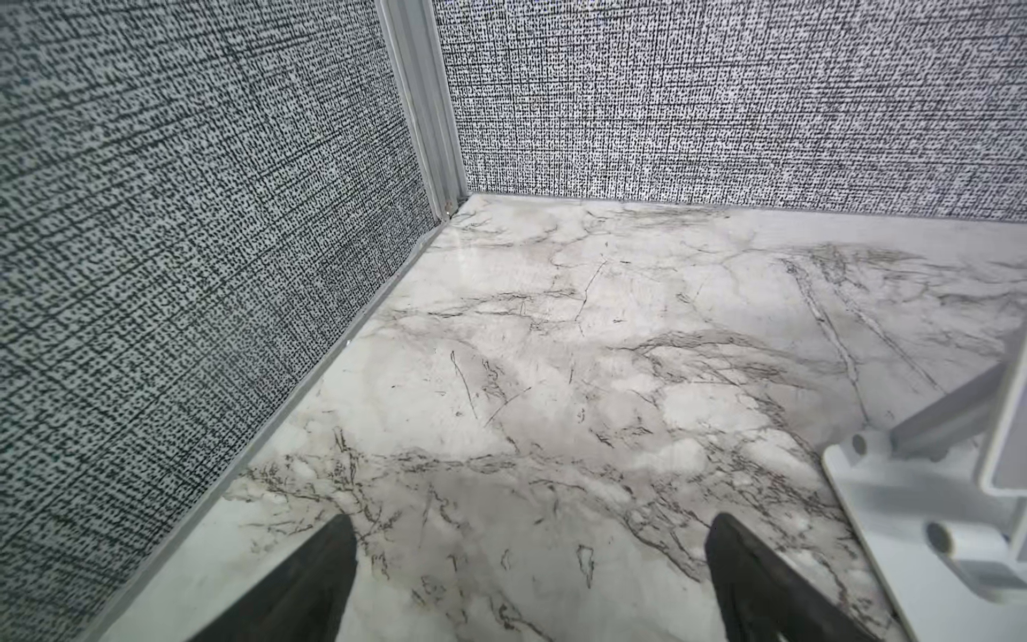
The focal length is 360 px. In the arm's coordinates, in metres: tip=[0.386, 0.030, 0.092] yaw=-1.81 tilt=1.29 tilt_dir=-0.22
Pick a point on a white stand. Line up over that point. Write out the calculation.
White stand: at (916, 528)
Where the gripper would land: (540, 612)
Offset right in the picture ≈ 0.168 m
Offset up in the picture ≈ 0.024 m
Picture right, in the arm's axes = (cos(yaw), sin(yaw)) = (cos(-1.81), sin(-1.81)) = (-0.237, -0.972)
Picture up, in the arm's axes = (-sin(yaw), cos(yaw)) = (0.972, -0.237)
Move = offset right * picture right + offset up * picture up = 0.168 * (-0.237, -0.972) + 0.024 * (0.972, -0.237) = (-0.016, -0.169) m
Target = tip + move = (0.386, 0.030) + (-0.016, -0.169) = (0.370, -0.139) m
Distance to move = sqrt((-0.016)^2 + (-0.169)^2) = 0.170 m
Lined up before the move (within 0.02 m)? 0.170 >= 0.02, so no
